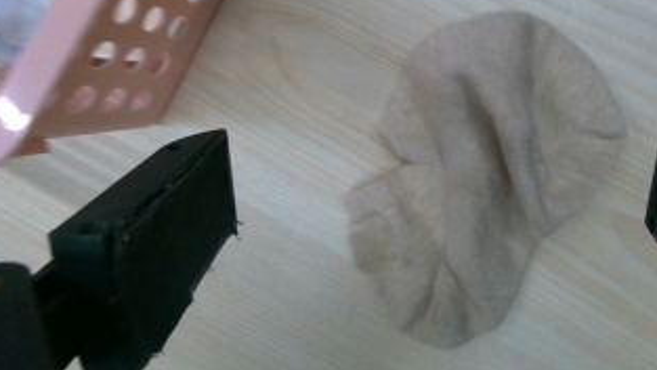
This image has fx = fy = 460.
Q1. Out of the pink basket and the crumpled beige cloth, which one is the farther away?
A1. crumpled beige cloth

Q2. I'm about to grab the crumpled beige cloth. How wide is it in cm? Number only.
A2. 8.0

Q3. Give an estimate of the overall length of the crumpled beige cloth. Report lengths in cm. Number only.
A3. 12.6

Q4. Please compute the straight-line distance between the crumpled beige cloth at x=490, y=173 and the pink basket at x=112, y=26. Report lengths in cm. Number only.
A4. 13.8

